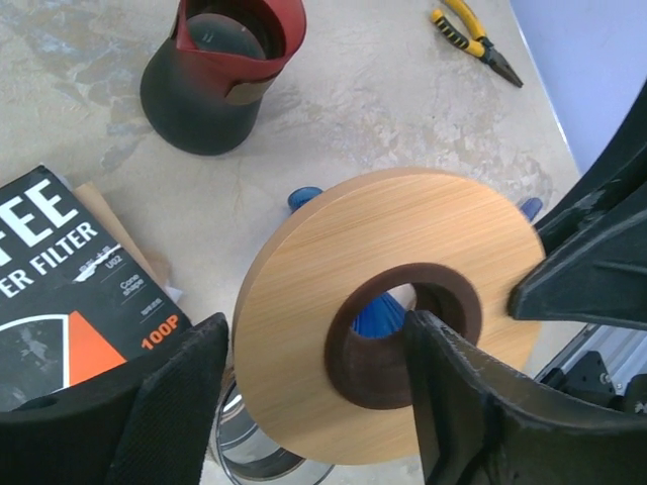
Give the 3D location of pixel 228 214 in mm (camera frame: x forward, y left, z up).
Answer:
(358, 76, 22)

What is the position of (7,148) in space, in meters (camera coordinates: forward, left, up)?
(0.295, 0.208, 0.062)

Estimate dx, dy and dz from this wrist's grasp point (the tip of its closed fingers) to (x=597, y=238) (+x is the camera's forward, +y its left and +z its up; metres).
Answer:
(0.001, -0.098, 0.027)

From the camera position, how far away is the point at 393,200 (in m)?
0.129

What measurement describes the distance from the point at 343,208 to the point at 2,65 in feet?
0.999

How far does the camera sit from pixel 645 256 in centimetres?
15.9

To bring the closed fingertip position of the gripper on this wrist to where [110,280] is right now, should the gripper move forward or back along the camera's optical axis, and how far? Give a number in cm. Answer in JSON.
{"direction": "forward", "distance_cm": 11.1}

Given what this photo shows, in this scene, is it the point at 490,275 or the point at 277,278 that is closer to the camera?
the point at 277,278

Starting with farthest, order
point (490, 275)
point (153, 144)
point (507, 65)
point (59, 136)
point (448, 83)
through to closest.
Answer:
1. point (507, 65)
2. point (448, 83)
3. point (153, 144)
4. point (59, 136)
5. point (490, 275)

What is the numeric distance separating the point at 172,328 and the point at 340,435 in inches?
5.96

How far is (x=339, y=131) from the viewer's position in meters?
0.422

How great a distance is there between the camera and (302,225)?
4.89 inches

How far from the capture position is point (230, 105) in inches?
11.80

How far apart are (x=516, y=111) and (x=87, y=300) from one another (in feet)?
1.763

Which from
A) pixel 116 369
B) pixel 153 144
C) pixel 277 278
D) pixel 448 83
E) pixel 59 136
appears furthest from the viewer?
pixel 448 83

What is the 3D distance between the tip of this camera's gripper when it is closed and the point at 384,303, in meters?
0.232

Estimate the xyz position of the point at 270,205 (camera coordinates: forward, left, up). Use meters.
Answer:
(0.375, 0.045, 0.031)

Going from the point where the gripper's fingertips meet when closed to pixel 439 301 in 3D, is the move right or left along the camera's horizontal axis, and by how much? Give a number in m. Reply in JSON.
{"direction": "right", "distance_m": 0.043}

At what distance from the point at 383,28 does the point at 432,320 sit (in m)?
0.431

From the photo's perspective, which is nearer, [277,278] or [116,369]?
[116,369]

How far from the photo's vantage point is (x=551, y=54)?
2.058 ft

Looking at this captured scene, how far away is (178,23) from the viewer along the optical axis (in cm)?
25.4

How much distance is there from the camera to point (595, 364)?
20.88 inches

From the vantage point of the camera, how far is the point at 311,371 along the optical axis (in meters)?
0.143

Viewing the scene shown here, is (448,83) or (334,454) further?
(448,83)

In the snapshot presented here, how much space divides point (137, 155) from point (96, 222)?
0.307 feet

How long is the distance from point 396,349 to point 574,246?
76 mm
